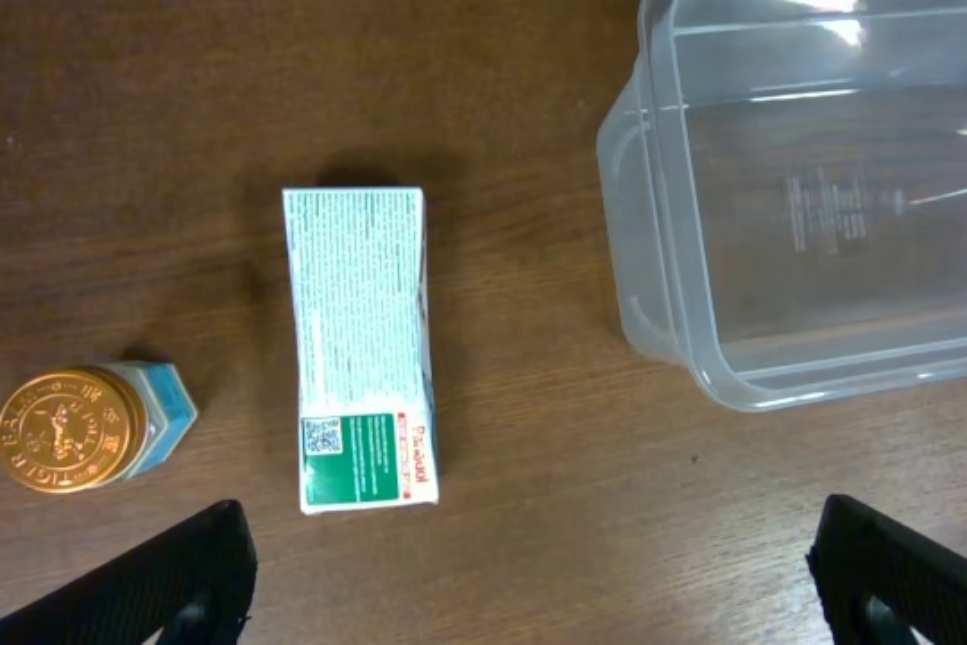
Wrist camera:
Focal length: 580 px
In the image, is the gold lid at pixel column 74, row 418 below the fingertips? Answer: No.
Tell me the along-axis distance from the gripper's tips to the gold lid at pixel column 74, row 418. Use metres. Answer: The gold lid at pixel column 74, row 418: 0.077 metres.
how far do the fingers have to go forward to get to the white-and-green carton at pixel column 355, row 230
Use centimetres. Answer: That'd be 13.6 centimetres.
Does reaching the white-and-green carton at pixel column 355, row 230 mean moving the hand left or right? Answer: Going by the photo, left.
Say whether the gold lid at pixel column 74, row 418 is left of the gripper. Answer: yes
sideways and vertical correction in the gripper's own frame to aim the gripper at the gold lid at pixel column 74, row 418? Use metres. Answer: Go 0.144 metres left and 0.033 metres down.
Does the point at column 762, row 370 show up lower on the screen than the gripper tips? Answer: No.
